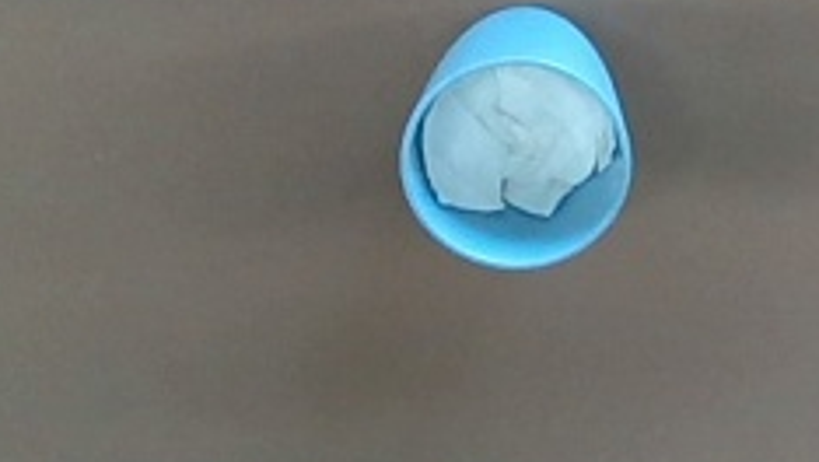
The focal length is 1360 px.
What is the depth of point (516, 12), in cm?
53.8
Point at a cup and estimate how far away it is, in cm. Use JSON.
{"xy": [509, 236], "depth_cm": 49.2}
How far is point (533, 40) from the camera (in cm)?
49.2
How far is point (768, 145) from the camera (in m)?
0.576
